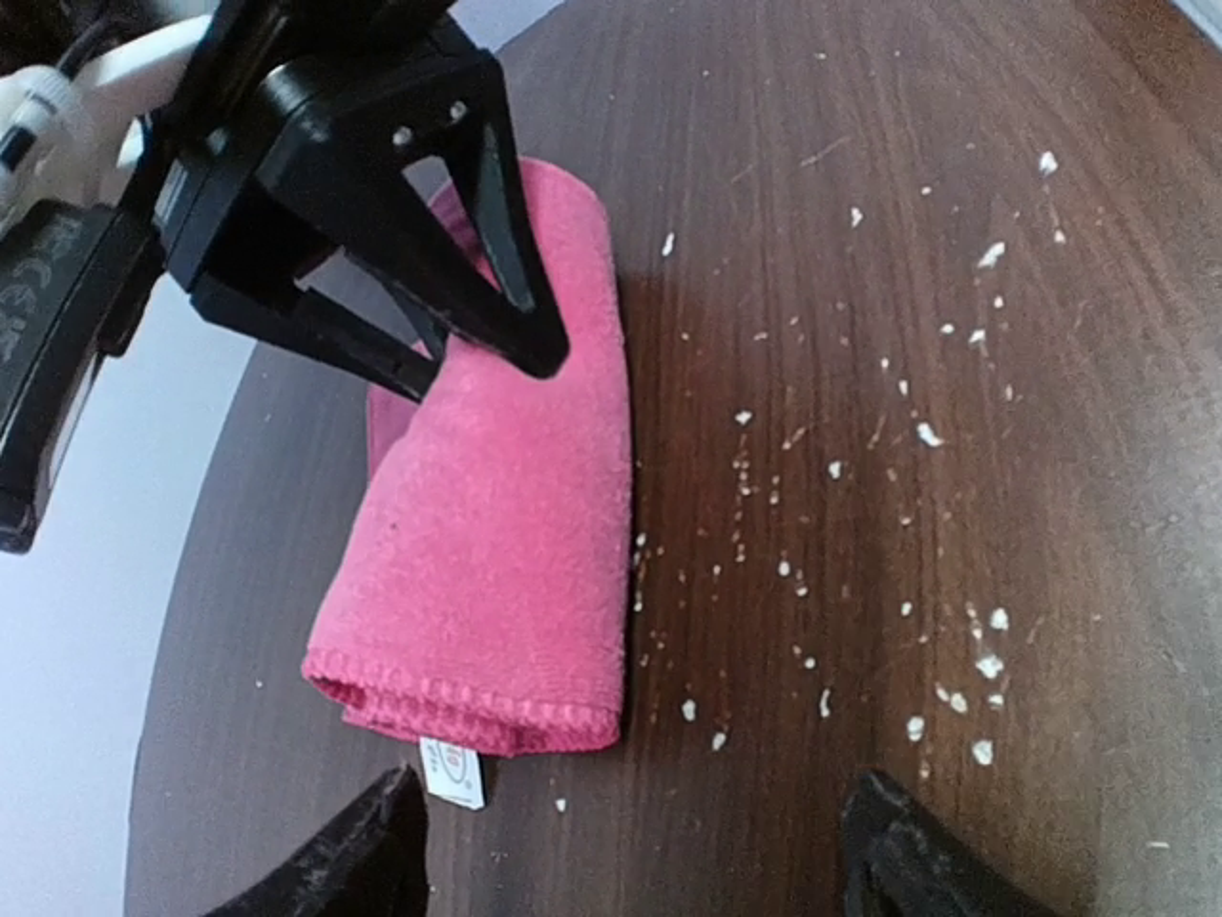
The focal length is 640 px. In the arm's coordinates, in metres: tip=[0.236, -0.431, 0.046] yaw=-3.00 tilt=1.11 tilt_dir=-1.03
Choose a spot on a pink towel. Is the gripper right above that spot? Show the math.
Pink towel: pixel (468, 629)
Spot straight below the gripper: (733, 813)
Error right in the image ≈ -0.031 m
Error up in the image ≈ 0.034 m
Image right, in the arm's axes = (cos(yaw), sin(yaw)) = (cos(-3.00), sin(-3.00)) = (-0.990, -0.141)
Image up, in the arm's axes = (-sin(yaw), cos(yaw)) = (0.141, -0.990)
Move = error right × image right + error up × image up = -0.031 × (-0.990, -0.141) + 0.034 × (0.141, -0.990) = (0.035, -0.029) m
Target = tip + move = (0.236, -0.431) + (0.035, -0.029) = (0.271, -0.460) m
Distance to move = √(0.035² + (-0.029)²) = 0.045 m
Lined up (within 0.02 m)? 0.045 ≥ 0.02, so no
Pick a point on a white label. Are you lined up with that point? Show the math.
White label: pixel (451, 768)
Spot straight below the gripper: (733, 813)
Error right in the image ≈ -0.087 m
Error up in the image ≈ 0.011 m
Image right, in the arm's axes = (cos(yaw), sin(yaw)) = (cos(-3.00), sin(-3.00)) = (-0.990, -0.141)
Image up, in the arm's axes = (-sin(yaw), cos(yaw)) = (0.141, -0.990)
Move = error right × image right + error up × image up = -0.087 × (-0.990, -0.141) + 0.011 × (0.141, -0.990) = (0.088, 0.001) m
Target = tip + move = (0.236, -0.431) + (0.088, 0.001) = (0.324, -0.430) m
Distance to move = √(0.088² + 0.001²) = 0.088 m
Lined up (within 0.02 m)? 0.088 ≥ 0.02, so no
